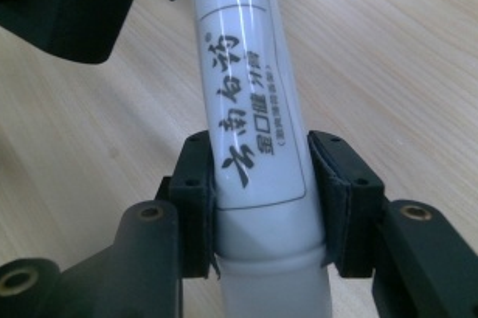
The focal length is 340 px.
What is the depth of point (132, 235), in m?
0.063
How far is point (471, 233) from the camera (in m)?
0.167
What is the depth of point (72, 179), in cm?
18.3
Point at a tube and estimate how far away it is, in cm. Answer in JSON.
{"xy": [267, 217], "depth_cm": 7.8}
